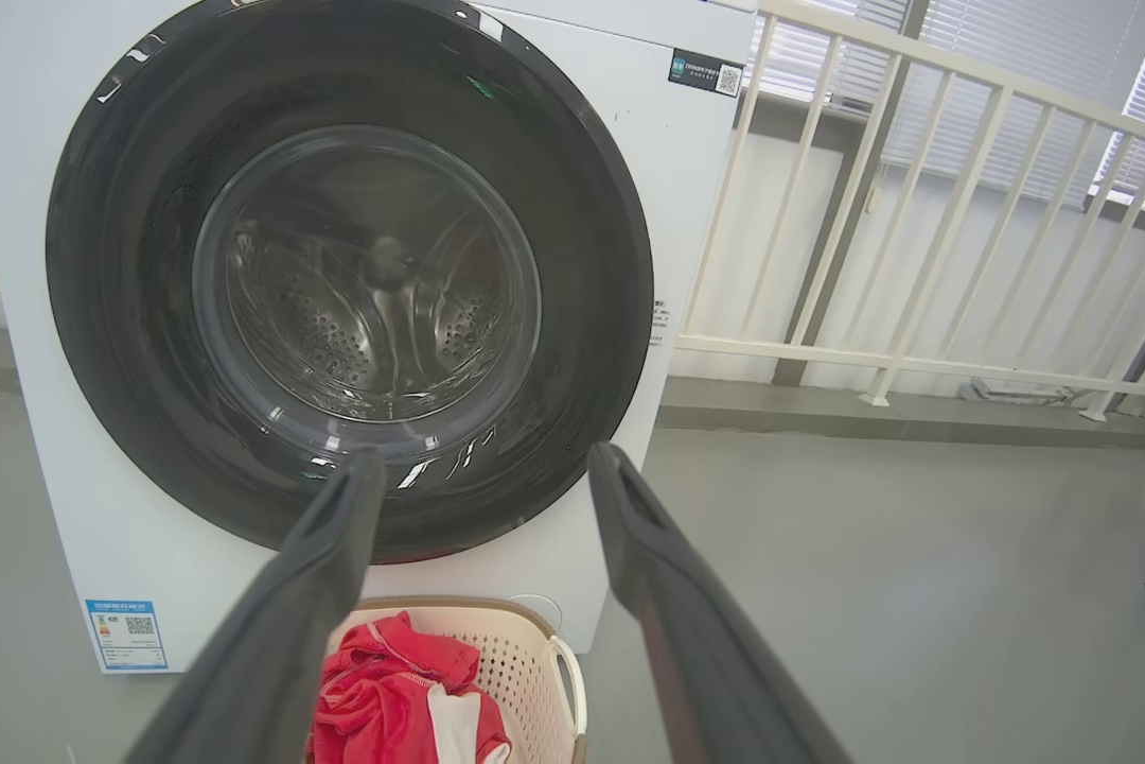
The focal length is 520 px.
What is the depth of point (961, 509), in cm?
133.0
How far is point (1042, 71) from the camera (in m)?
1.461
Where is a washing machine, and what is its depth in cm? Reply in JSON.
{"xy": [345, 205], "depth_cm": 44.8}
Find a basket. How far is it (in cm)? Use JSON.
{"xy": [490, 624], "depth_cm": 60.1}
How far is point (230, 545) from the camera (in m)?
0.532
